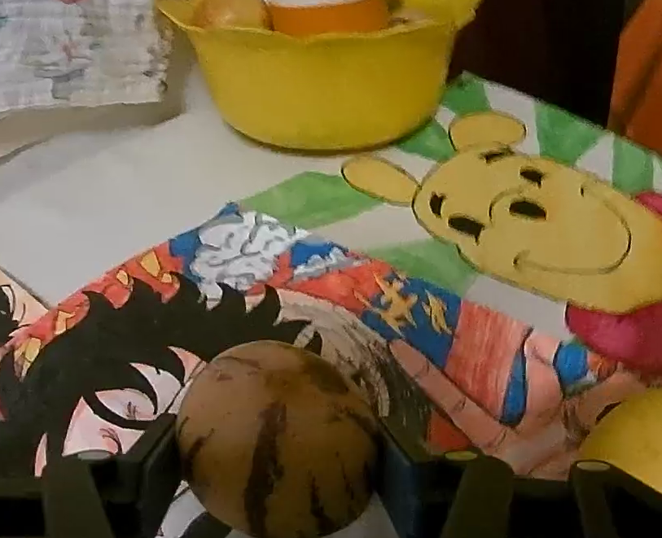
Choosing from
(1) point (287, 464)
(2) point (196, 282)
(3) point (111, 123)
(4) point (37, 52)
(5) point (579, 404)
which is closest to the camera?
(1) point (287, 464)

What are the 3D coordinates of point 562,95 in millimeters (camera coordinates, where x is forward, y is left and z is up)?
(662, -277, 205)

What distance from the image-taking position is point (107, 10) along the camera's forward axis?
358 mm

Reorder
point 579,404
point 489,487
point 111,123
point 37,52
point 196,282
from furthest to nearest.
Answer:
1. point 111,123
2. point 37,52
3. point 196,282
4. point 579,404
5. point 489,487

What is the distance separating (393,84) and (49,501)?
0.331 metres

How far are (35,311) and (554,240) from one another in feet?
0.950

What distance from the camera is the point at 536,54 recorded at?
598 millimetres

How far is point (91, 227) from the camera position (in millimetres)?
350

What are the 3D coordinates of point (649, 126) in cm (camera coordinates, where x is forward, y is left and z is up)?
(61.6, -37.0, 16.4)

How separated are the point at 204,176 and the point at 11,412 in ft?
0.702

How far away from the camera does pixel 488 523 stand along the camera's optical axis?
0.082m

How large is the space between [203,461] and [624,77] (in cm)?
65.3

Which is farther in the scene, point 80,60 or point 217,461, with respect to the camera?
point 80,60

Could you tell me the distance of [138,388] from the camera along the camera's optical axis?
0.244m

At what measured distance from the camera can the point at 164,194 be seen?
37.9 centimetres

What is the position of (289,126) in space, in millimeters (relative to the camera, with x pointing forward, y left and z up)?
(385, 26, 93)

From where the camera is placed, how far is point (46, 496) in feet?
0.284

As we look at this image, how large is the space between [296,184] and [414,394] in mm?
185

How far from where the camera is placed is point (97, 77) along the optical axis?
0.375 m

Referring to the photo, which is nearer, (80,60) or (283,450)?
(283,450)

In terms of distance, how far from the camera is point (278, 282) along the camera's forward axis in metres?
0.303

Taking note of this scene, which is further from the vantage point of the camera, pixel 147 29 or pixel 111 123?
pixel 111 123
